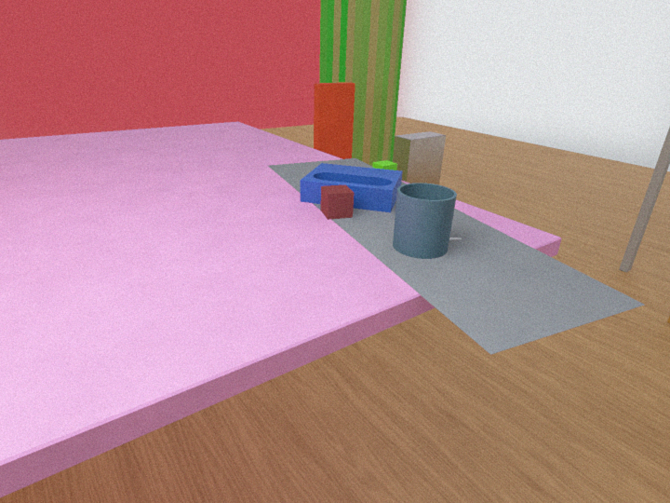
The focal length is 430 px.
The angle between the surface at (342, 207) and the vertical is 0°.
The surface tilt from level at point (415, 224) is 90°.
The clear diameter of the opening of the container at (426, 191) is 6.8 centimeters.
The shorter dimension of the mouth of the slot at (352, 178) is 4.9 centimeters.
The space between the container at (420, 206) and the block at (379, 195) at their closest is 9.4 centimeters.
